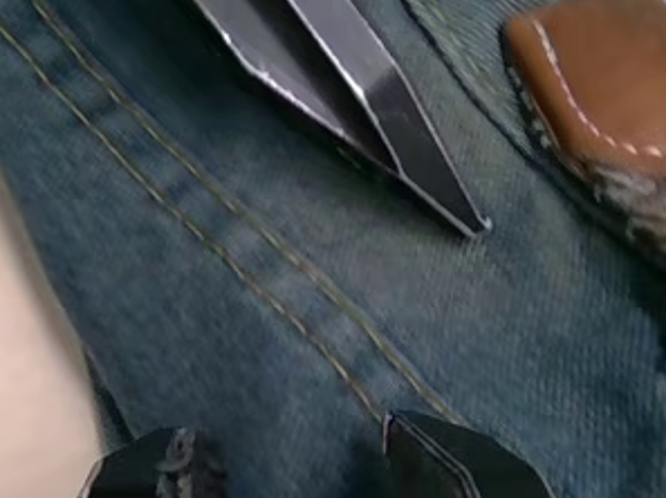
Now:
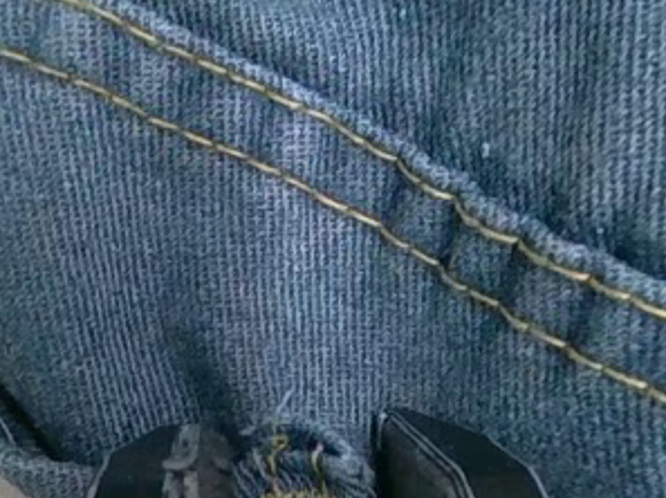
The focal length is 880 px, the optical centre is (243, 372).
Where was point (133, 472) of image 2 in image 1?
on the gripper
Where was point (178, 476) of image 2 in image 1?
on the gripper
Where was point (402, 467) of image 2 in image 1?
on the gripper
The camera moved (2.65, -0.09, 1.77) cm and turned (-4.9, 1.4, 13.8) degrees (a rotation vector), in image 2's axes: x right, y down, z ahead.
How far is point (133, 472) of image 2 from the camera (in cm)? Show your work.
Match in image 1: it moves with the camera, so can't triangulate
Depth by eye ≈ 8.4 cm
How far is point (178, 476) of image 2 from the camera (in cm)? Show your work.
Match in image 1: it moves with the camera, so can't triangulate
Depth by eye ≈ 8.4 cm
